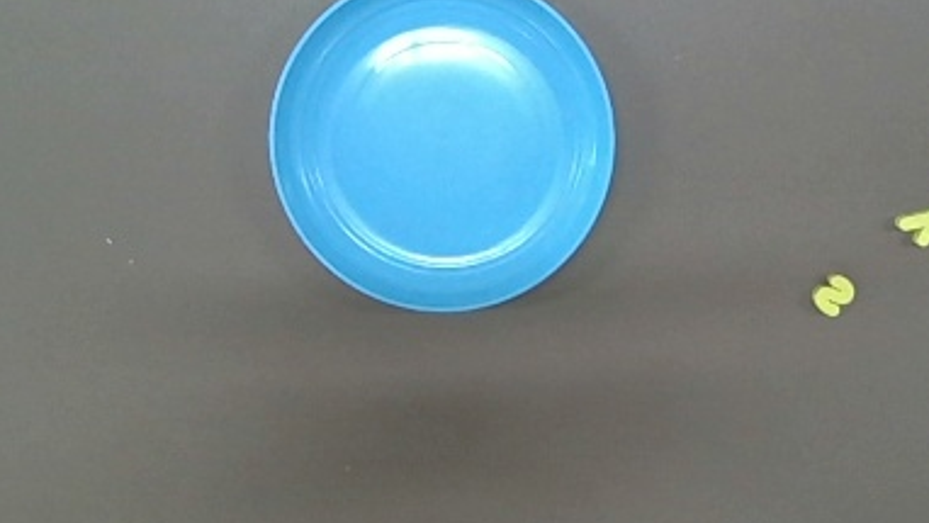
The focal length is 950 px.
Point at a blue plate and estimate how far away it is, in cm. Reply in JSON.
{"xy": [441, 108], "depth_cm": 55.5}
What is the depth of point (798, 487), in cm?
59.3
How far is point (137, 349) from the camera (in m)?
0.57
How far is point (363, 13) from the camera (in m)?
0.54
